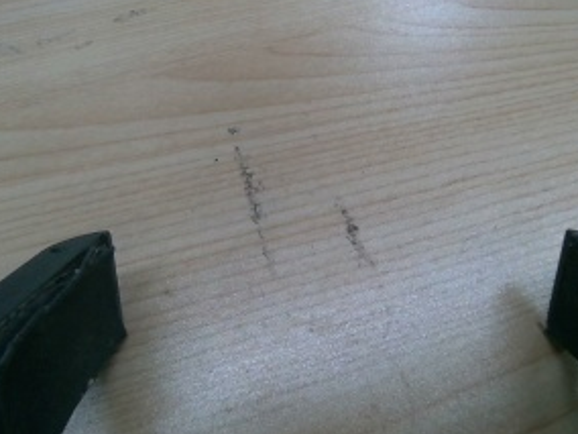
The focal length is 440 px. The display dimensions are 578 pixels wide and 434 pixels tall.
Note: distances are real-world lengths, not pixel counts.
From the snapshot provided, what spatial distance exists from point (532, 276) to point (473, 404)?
33 mm

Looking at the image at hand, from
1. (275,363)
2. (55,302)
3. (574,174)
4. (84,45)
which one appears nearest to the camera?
(55,302)

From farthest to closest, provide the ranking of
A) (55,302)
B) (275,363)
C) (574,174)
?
(574,174) > (275,363) > (55,302)

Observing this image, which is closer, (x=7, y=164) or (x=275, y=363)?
(x=275, y=363)

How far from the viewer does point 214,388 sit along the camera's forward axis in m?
0.090

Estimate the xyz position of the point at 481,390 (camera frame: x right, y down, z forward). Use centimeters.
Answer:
(3.9, 3.5, 9.0)

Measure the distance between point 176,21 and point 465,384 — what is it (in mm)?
130

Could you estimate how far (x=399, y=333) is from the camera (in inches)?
3.74

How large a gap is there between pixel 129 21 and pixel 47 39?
25mm

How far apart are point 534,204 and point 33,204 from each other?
125mm

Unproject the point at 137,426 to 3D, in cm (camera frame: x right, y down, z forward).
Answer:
(-3.0, 4.2, 8.7)

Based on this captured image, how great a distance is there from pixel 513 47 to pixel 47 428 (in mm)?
149

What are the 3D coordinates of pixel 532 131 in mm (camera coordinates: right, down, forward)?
(66, -23, 119)

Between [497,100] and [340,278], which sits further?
[497,100]

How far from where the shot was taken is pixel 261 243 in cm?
10.5

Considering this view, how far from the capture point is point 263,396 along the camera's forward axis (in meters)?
0.089

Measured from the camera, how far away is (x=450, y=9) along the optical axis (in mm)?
141

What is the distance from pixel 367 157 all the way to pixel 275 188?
25 millimetres

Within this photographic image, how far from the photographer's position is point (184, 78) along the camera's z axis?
0.423 ft

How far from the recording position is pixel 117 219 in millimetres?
108

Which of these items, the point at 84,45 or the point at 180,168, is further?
the point at 84,45

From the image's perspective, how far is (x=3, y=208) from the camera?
4.31 inches

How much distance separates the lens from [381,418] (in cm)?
8.7
